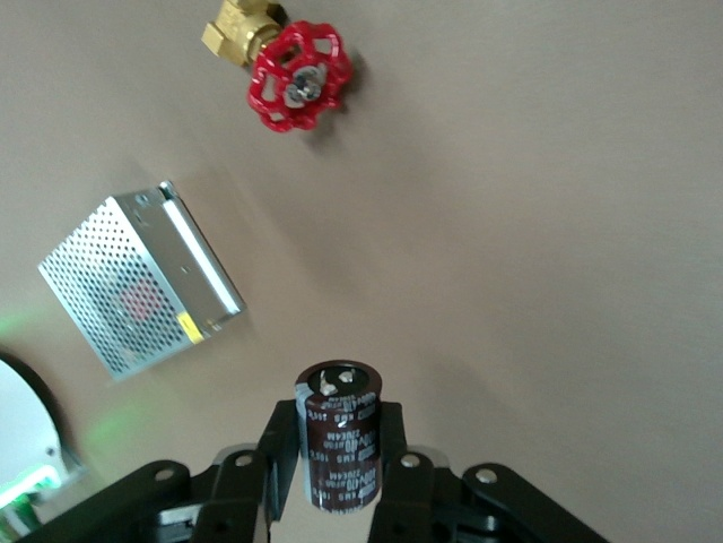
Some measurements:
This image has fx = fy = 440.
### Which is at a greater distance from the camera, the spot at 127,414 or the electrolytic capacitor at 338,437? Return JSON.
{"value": "spot at 127,414"}

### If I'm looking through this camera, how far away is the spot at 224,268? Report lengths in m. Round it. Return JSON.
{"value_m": 0.29}

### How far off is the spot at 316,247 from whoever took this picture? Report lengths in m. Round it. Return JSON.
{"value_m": 0.26}

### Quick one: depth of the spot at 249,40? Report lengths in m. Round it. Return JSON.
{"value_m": 0.20}

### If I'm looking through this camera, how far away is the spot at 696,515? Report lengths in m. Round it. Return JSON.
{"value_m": 0.23}

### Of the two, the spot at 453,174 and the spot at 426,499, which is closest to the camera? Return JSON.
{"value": "spot at 426,499"}

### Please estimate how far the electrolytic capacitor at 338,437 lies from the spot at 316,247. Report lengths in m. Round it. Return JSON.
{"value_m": 0.13}

